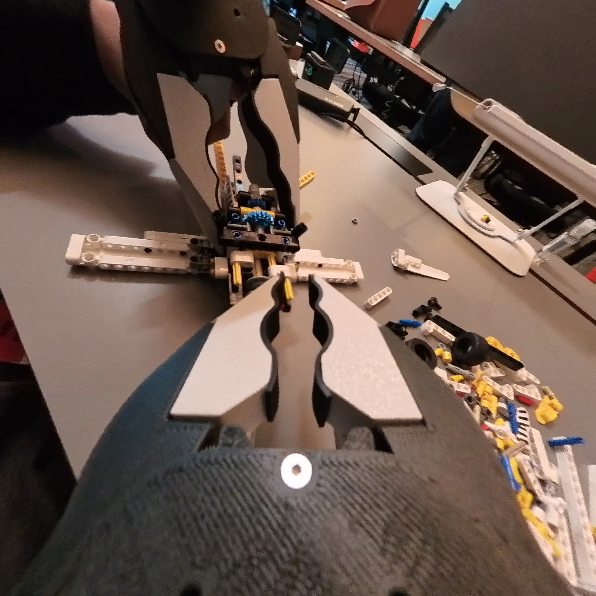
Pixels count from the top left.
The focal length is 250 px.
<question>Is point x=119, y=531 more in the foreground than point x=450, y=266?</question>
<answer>Yes</answer>
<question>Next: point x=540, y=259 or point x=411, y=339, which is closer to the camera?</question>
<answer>Point x=411, y=339 is closer to the camera.</answer>
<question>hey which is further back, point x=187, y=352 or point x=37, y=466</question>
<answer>Point x=37, y=466 is the farther one.</answer>
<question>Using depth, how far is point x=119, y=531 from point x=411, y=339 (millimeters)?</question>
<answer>Straight line: 238 mm.</answer>
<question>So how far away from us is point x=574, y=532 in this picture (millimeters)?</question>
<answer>177 mm, roughly.</answer>
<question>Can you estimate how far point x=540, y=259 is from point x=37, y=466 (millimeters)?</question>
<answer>Just about 704 mm.</answer>
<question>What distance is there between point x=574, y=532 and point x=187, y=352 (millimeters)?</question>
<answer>Roughly 291 mm in a straight line.</answer>
